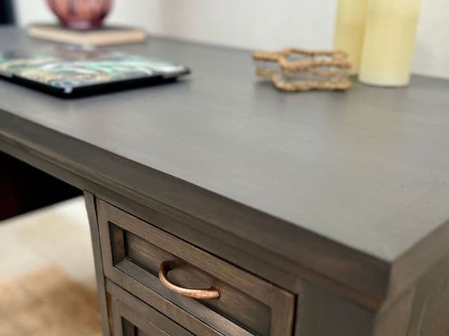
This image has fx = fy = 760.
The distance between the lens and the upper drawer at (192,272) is 1112 millimeters.
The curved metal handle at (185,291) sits 1096 millimeters from the camera.
